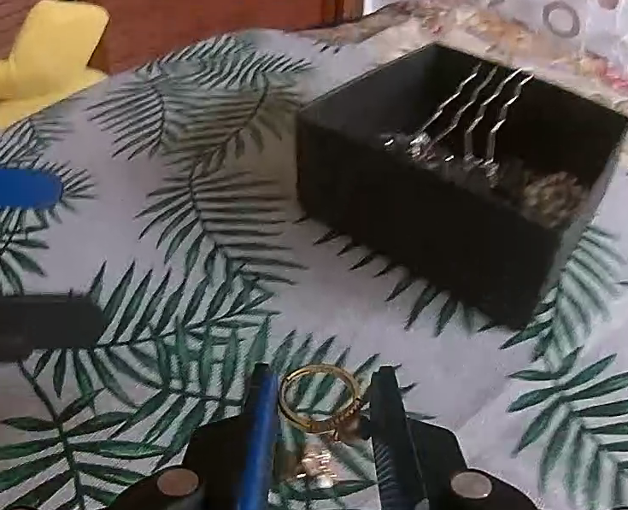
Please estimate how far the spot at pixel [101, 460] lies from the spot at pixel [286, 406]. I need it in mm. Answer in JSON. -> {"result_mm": 71}
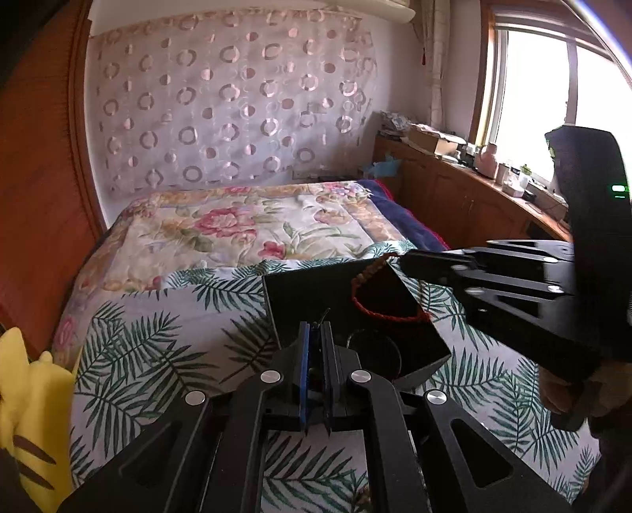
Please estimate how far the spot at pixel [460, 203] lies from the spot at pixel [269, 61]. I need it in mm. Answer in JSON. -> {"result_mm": 1702}
